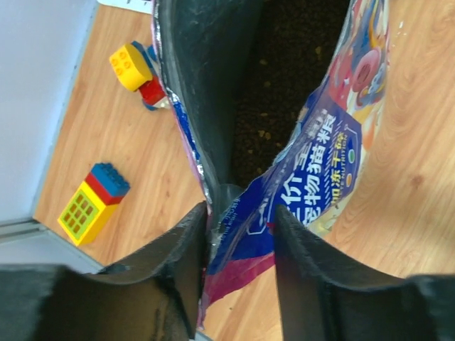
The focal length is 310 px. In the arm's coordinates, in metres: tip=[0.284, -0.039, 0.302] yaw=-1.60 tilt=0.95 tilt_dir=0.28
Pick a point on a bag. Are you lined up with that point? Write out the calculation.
Bag: at (254, 127)
Going straight down, the gripper lands at: (240, 209)
Gap right in the picture ≈ -0.065 m (as if seen from straight overhead; perspective puts the point's pixel right of the landing spot)
Gap up in the picture ≈ 0.069 m
Picture right, in the arm's axes = (cos(yaw), sin(yaw)) = (cos(-1.60), sin(-1.60)) = (-0.029, -1.000)
Picture up, in the arm's axes = (-sin(yaw), cos(yaw)) = (1.000, -0.029)
Move = gap right * picture right + gap up * picture up = -0.065 * (-0.029, -1.000) + 0.069 * (1.000, -0.029) = (0.071, 0.063) m
New position = tip + move = (0.284, -0.039) + (0.071, 0.063) = (0.355, 0.024) m
Length of the move = sqrt(0.071^2 + 0.063^2) = 0.095 m
Lined up (within 0.02 m)? 0.095 >= 0.02, so no
